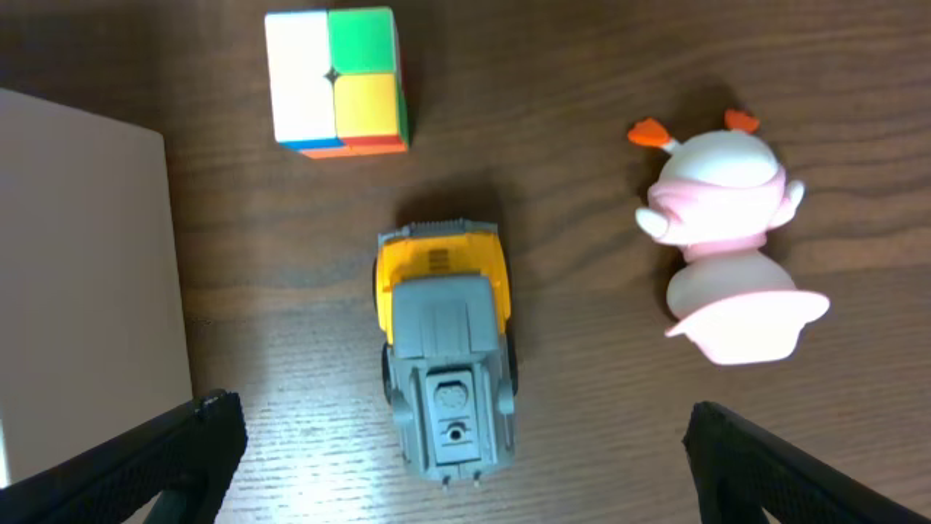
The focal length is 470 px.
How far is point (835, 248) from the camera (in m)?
0.248
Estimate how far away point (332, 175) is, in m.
0.238
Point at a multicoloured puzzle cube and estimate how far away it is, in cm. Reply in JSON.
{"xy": [335, 56], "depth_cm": 18.5}
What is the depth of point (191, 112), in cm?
23.3
